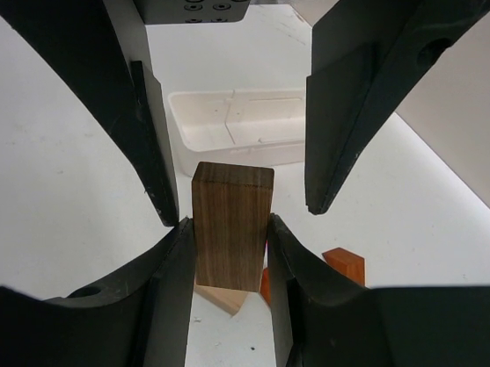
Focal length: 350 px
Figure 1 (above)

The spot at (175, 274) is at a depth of 3.9 inches.
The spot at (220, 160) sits 16.5 inches from the camera.
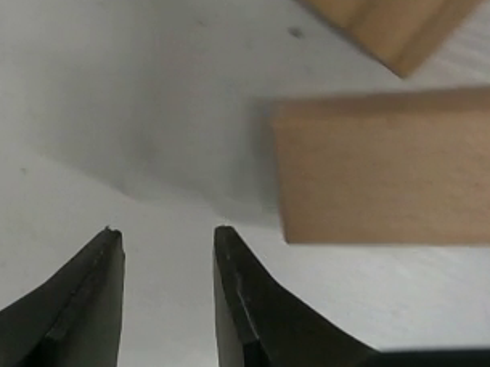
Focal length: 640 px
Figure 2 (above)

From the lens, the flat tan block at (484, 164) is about 5.3 inches away.
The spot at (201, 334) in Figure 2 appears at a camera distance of 7.1 inches.
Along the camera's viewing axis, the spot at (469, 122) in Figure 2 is 5.2 inches out.
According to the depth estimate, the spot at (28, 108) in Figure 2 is 6.2 inches from the camera.
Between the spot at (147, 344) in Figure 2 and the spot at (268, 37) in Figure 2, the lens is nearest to the spot at (268, 37) in Figure 2.
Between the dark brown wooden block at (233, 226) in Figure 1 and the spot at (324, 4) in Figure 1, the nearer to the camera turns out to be the dark brown wooden block at (233, 226) in Figure 1.
